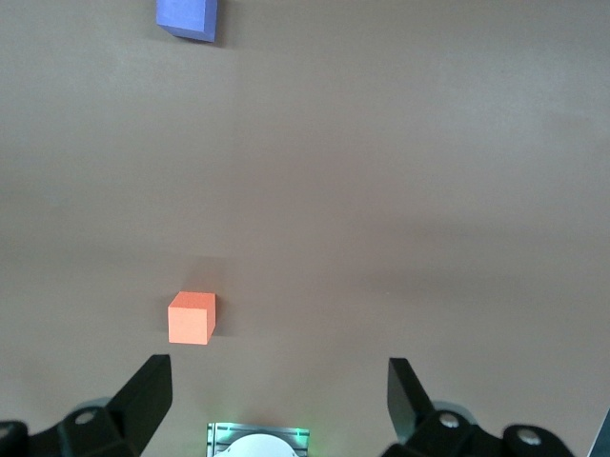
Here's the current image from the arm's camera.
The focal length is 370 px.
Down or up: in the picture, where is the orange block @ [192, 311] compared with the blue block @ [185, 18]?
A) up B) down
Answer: B) down
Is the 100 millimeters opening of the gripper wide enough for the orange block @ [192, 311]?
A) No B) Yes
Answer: B) Yes
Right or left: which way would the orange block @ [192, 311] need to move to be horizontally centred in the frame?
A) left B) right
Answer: B) right
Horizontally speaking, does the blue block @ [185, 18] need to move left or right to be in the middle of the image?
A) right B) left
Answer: A) right
